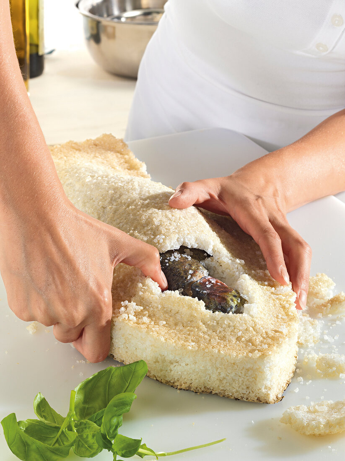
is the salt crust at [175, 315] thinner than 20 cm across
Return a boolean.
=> True
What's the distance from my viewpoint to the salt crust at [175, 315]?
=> 63.5 cm
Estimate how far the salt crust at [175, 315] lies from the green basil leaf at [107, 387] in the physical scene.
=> 9.2 cm
